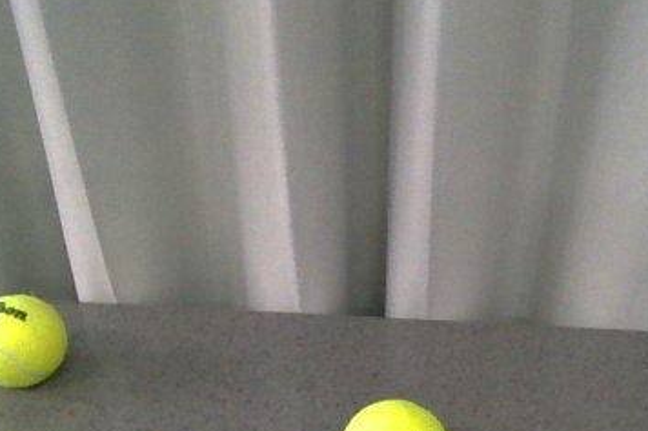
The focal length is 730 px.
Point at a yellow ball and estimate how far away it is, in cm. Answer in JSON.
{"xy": [15, 339], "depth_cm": 51.0}
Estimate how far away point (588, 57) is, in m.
0.53
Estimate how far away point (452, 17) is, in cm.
48.6
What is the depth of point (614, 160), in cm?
55.8
